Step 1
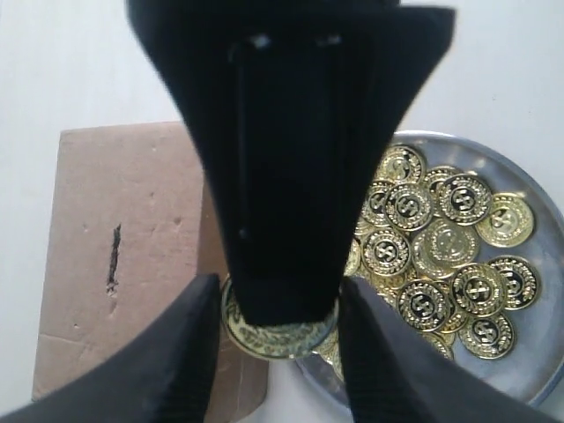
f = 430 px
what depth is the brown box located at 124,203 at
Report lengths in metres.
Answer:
0.292 m.
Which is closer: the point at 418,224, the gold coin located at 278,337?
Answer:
Going with the gold coin located at 278,337.
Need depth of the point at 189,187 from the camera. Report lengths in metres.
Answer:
It's 0.271 m away.
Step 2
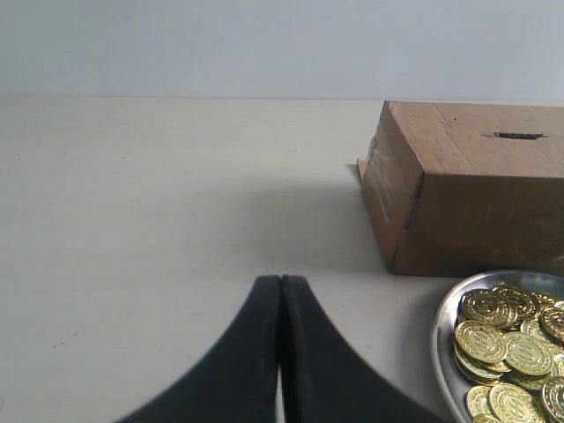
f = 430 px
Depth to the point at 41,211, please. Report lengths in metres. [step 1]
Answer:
Roughly 0.486 m.
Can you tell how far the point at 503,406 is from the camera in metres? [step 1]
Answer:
0.064 m or so.
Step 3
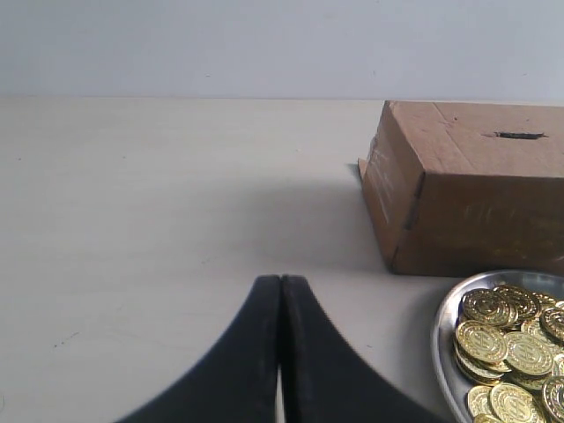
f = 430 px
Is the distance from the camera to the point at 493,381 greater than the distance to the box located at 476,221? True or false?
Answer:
False.
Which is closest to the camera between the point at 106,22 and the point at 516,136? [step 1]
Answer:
Closer: the point at 516,136
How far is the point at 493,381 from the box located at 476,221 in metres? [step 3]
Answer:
I get 0.114 m.
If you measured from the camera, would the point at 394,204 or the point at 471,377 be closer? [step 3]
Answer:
The point at 471,377 is nearer.
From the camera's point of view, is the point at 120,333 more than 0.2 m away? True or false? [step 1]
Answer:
True.
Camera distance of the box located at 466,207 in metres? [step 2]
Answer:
That's 0.332 m.
